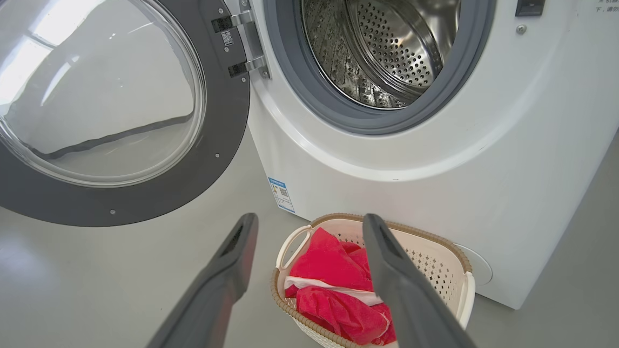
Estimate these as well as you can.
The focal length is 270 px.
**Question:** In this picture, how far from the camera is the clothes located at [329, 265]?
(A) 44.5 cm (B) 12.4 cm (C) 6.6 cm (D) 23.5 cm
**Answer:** A

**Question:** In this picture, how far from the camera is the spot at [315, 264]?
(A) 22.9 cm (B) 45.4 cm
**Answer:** B

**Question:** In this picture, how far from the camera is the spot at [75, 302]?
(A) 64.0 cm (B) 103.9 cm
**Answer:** A

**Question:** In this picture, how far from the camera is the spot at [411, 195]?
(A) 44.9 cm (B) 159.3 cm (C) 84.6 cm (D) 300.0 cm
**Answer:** A

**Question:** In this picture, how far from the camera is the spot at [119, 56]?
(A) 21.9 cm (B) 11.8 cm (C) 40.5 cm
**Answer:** C

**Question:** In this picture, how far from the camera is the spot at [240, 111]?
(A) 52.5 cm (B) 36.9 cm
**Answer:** A

